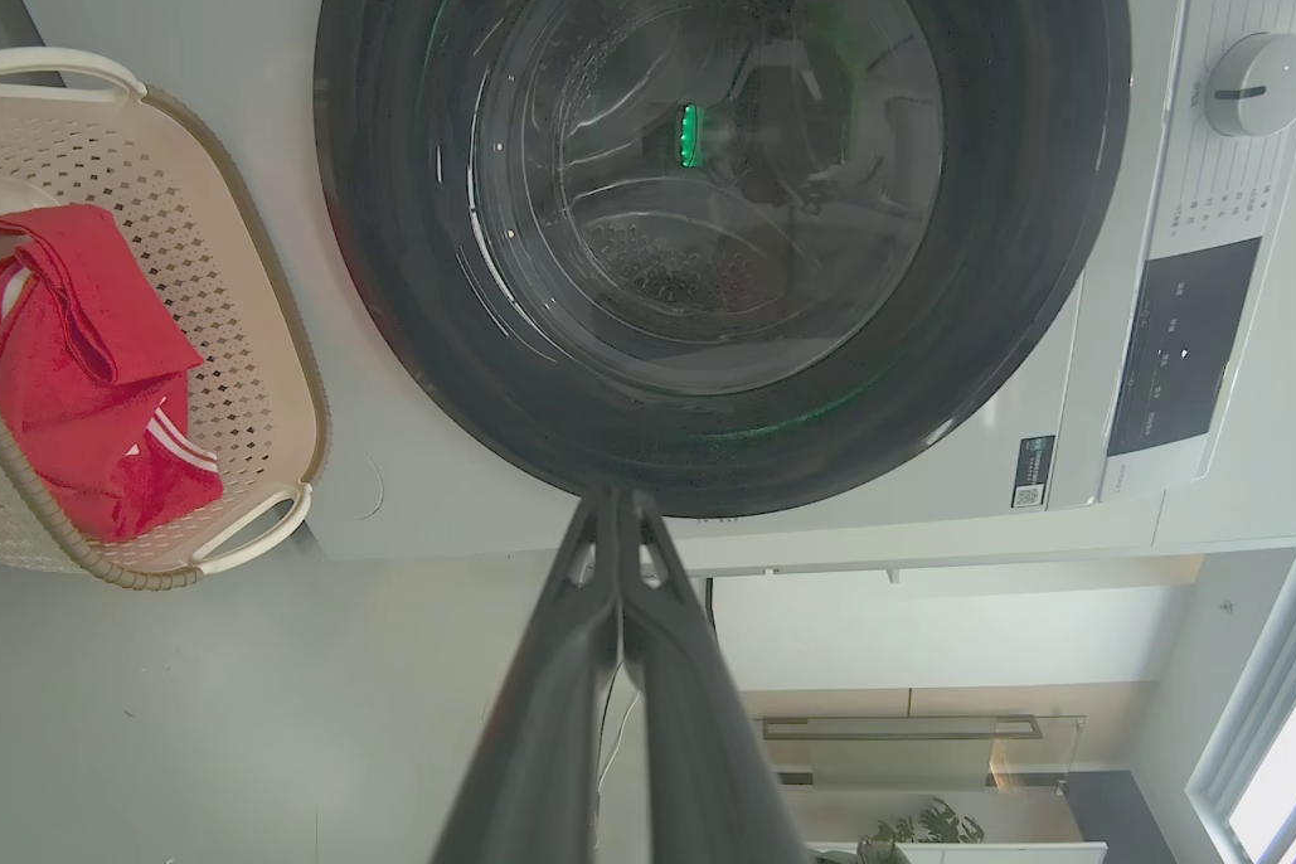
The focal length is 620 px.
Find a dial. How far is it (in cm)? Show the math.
Pixel: (1260, 67)
Endpoints: (1260, 33), (1260, 136)
Apparent span = 136 - 33 = 103 px
Real span: about 5.7 cm
Depth = focal length * real span / apparent span = 620 * 5.7 / 103 = 34.3 cm
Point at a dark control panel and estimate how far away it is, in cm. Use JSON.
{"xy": [1179, 348], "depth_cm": 42.6}
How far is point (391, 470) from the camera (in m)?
0.567
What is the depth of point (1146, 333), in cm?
41.7
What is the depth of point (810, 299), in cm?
43.1
